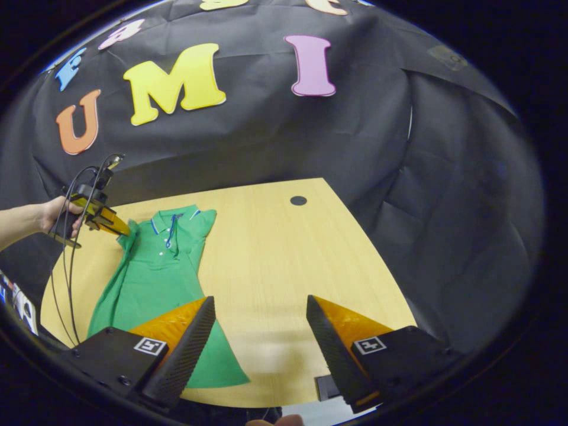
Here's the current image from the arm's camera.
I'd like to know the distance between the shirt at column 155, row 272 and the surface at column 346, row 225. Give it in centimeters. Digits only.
52.5

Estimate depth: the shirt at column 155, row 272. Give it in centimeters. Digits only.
35.9

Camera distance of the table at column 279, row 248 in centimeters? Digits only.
45.1

